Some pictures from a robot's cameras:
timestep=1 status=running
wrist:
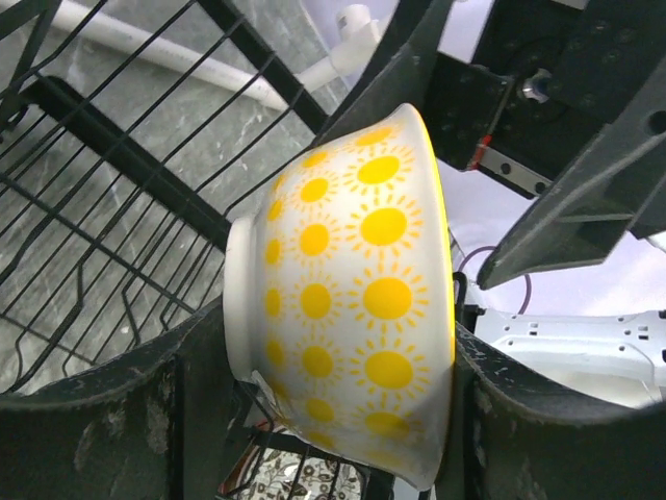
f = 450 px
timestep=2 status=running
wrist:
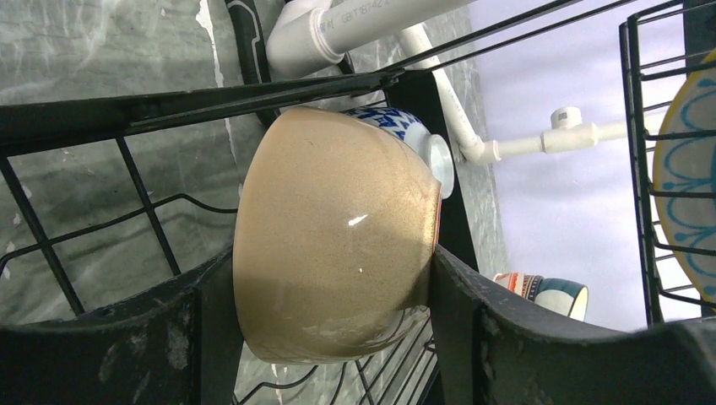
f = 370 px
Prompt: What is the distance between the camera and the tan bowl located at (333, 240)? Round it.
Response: I'd say 0.12 metres.

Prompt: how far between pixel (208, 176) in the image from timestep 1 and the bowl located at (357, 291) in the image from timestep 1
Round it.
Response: Roughly 0.43 metres in a straight line.

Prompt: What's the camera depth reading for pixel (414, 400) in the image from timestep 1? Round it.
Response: I'd estimate 0.10 metres.

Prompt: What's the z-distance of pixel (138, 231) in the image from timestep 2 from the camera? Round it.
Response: It's 0.17 metres away.

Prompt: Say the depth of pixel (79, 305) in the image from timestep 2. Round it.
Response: That's 0.15 metres.

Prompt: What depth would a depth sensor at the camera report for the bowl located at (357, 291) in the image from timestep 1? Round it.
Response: 0.10 metres, roughly.

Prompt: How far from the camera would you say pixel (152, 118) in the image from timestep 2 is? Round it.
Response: Roughly 0.12 metres from the viewpoint.

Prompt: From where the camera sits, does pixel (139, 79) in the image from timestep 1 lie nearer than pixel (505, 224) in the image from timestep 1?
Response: yep

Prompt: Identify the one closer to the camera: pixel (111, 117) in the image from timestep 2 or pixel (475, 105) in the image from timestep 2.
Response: Pixel (111, 117) in the image from timestep 2 is closest.

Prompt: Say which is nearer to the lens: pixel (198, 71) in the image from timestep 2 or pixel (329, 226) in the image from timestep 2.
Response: Pixel (329, 226) in the image from timestep 2 is closer.

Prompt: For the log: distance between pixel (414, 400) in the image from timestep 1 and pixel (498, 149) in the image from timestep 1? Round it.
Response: Roughly 0.16 metres.

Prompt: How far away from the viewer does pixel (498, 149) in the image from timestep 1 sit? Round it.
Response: Pixel (498, 149) in the image from timestep 1 sits about 0.22 metres away.

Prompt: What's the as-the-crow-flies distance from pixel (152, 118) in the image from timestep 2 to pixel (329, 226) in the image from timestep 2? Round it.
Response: Approximately 0.07 metres.

